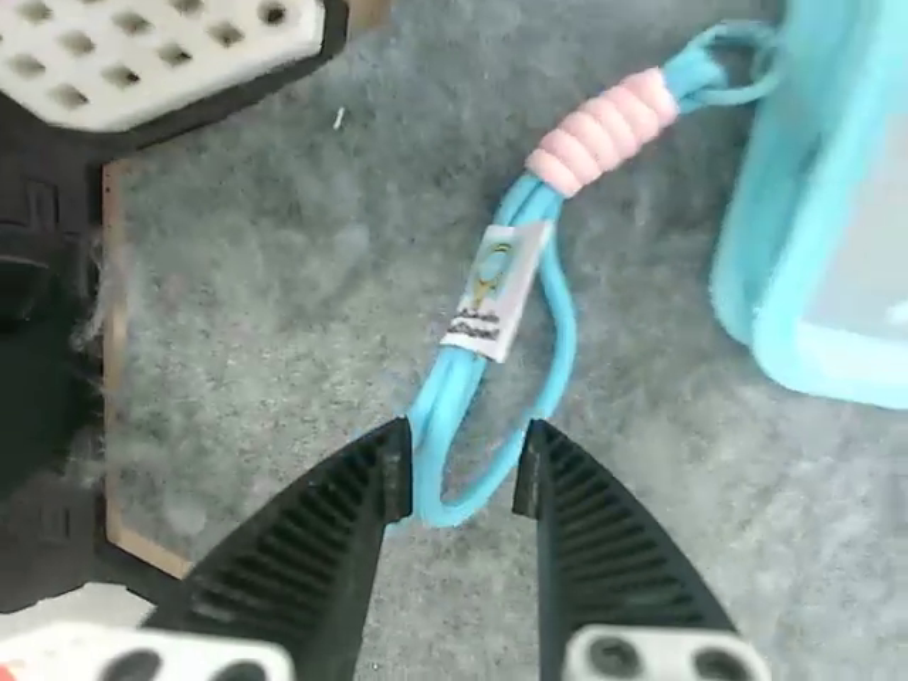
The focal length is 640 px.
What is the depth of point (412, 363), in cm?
16.4
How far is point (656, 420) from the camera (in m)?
0.174
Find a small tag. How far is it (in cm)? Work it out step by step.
Position in the image: (484, 325)
Endpoints: (473, 351), (523, 226)
Apparent span = sqrt((523 - 473)**2 + (351 - 226)**2) = 135 px
Real span ~ 3.1 cm
Depth = focal length * real span / apparent span = 640 * 3.1 / 135 = 14.7 cm
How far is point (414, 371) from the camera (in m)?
0.165
